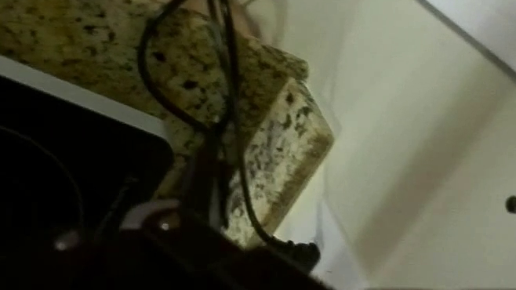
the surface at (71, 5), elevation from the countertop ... 0.0 cm
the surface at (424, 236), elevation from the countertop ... 24.9 cm
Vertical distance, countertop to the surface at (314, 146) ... 10.1 cm
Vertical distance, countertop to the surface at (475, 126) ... 22.5 cm
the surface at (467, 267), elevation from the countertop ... 29.0 cm
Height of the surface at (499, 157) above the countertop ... 25.7 cm
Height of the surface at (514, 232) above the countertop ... 29.9 cm
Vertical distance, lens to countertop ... 50.1 cm
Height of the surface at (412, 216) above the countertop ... 23.0 cm
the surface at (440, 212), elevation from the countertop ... 24.7 cm
